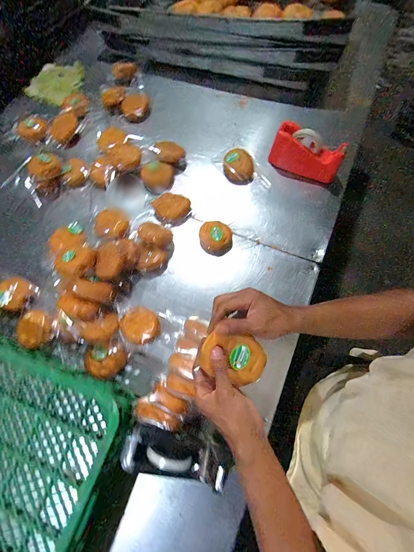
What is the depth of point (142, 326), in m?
0.605
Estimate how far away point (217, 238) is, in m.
0.669
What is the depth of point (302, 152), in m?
0.688
